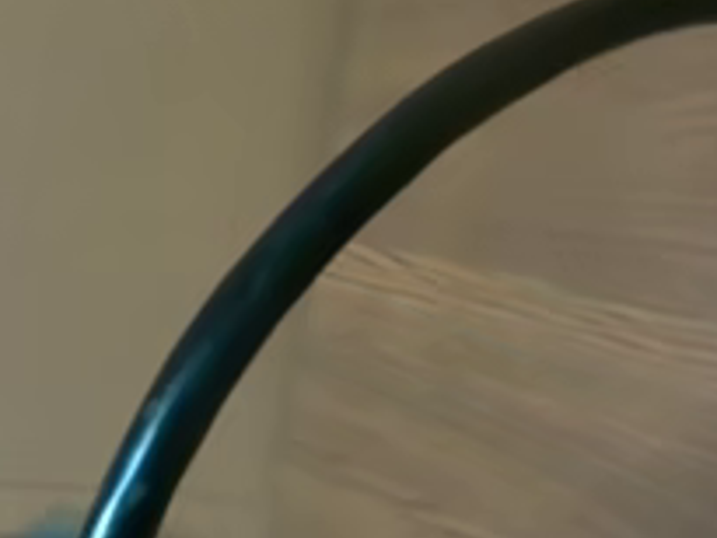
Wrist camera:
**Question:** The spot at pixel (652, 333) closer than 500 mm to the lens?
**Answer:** No

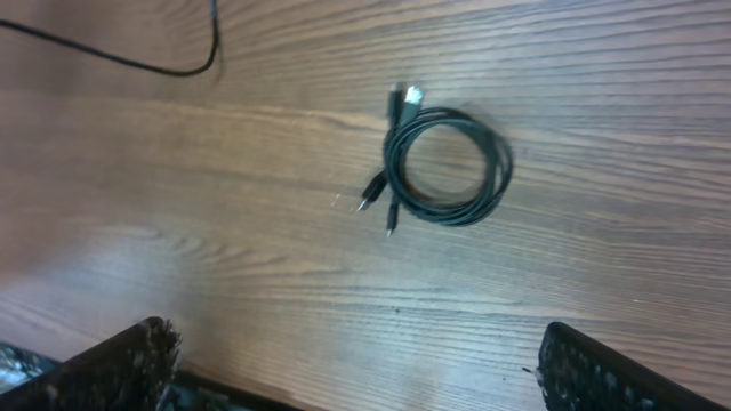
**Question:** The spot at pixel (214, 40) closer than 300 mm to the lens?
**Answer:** No

